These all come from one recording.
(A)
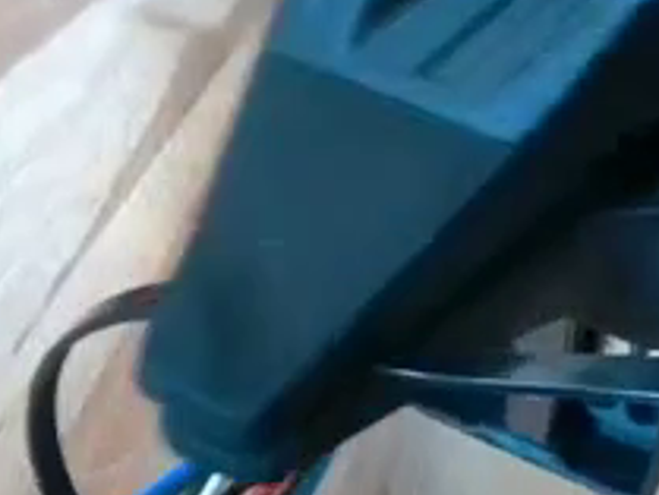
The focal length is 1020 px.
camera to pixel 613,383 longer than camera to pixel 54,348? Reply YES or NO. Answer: NO
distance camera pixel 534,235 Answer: about 108 mm
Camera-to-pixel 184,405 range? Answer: about 89 mm
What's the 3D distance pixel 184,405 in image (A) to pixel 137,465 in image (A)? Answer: about 118 mm
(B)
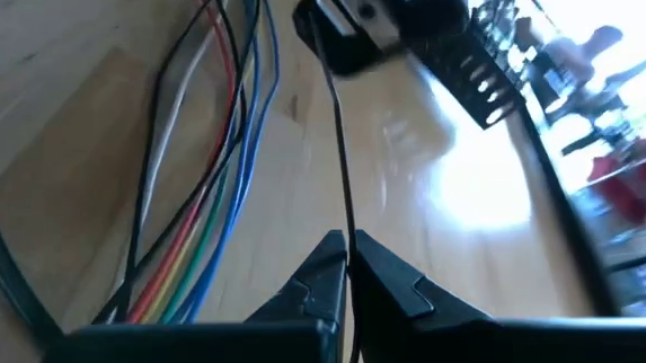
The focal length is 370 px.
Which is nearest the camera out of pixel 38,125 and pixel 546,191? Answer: pixel 38,125
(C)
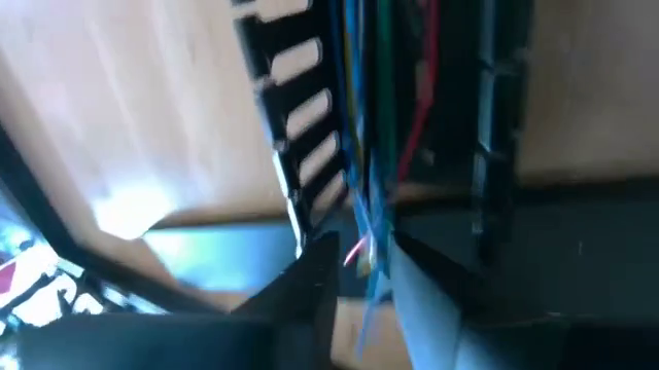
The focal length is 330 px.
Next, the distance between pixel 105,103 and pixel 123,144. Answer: about 25 mm
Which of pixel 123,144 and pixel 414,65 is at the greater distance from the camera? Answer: pixel 123,144
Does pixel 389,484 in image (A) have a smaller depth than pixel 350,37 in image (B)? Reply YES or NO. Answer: NO
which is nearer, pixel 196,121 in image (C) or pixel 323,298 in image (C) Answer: pixel 323,298 in image (C)
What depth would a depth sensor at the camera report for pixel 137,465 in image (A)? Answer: about 201 mm
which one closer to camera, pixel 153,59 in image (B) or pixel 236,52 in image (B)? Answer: pixel 153,59 in image (B)
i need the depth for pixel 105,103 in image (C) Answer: about 174 mm
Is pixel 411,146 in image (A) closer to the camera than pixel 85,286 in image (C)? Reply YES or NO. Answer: YES
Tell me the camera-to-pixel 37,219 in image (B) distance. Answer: about 93 mm
